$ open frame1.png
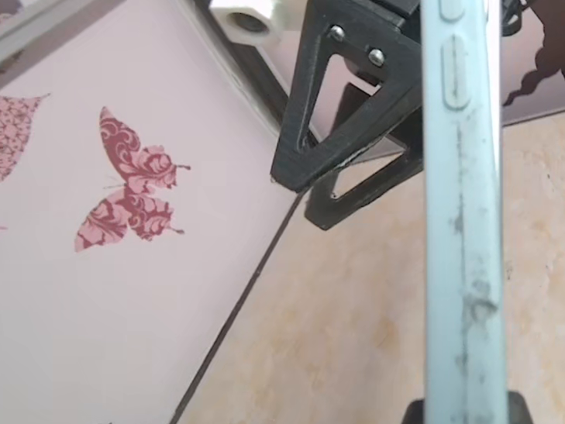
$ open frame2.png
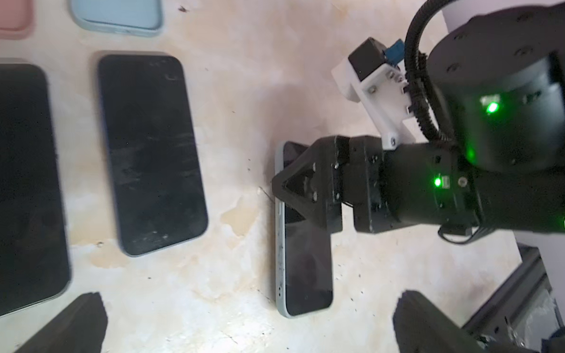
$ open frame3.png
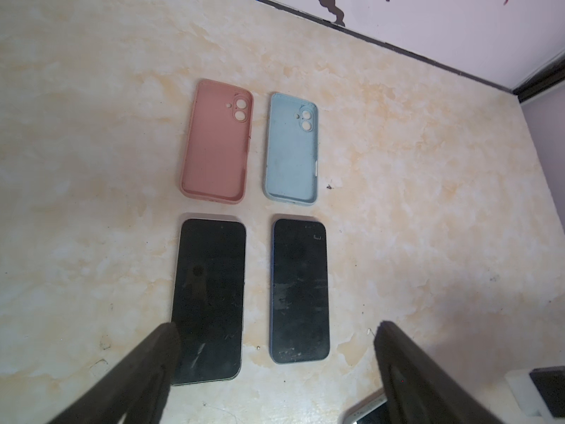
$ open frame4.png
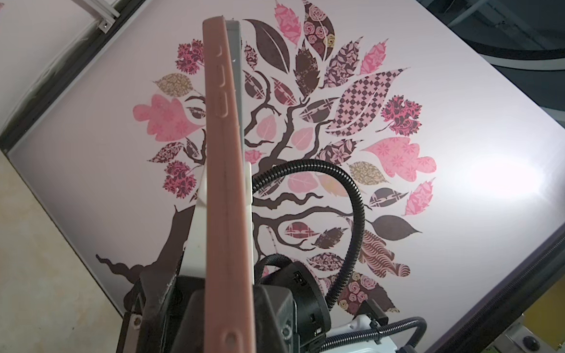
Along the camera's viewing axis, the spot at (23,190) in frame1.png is 0.713 m out.
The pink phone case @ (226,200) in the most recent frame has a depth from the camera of 0.074 m.
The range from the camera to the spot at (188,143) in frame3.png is 0.277 m.
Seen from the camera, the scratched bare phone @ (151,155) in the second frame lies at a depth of 0.243 m.
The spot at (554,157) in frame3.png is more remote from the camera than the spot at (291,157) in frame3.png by 0.272 m.
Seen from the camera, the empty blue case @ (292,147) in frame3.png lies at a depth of 0.330 m.
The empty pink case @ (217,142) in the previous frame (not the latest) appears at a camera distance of 0.289 m.
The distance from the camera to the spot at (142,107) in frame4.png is 0.760 m.
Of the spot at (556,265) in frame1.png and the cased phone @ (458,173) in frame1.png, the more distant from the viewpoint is the spot at (556,265) in frame1.png.
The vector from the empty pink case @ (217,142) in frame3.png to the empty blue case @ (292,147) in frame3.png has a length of 0.105 m.
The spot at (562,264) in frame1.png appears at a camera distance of 0.500 m.
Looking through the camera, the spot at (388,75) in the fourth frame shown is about 0.768 m away.
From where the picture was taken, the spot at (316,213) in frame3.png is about 0.320 m away.
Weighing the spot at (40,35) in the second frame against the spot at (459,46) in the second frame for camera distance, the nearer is the spot at (459,46) in the second frame.
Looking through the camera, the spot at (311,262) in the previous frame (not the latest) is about 0.291 m away.
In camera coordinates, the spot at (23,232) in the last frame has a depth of 0.601 m.
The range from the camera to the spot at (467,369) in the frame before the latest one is 0.348 m.
